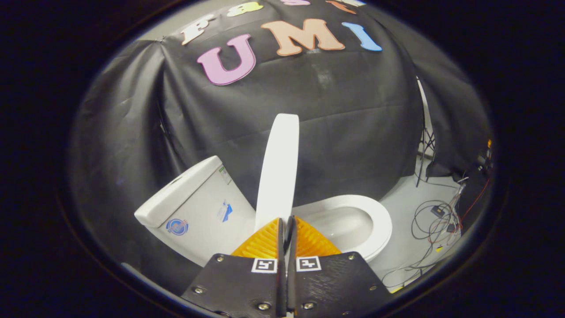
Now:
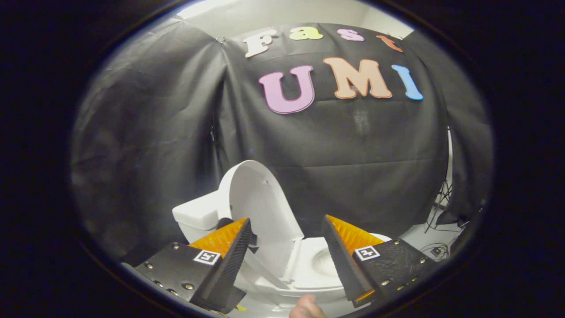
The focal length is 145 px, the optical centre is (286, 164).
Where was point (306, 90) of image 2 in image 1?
[246, 56]
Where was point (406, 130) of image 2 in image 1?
[367, 78]
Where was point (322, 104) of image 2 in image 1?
[266, 66]
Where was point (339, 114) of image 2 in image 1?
[286, 71]
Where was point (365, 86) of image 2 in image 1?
[312, 41]
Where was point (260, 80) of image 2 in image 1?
[198, 60]
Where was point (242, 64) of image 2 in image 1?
[180, 51]
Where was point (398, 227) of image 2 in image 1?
[384, 182]
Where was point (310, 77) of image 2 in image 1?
[248, 44]
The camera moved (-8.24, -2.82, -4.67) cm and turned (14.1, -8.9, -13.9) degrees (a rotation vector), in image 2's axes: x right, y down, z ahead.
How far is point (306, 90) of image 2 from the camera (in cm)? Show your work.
In image 1: (246, 56)
Lens distortion: too large to triangulate
Estimated depth ≈ 67.5 cm
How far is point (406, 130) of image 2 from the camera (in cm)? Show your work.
In image 1: (367, 78)
Lens distortion: too large to triangulate
Estimated depth ≈ 57.2 cm
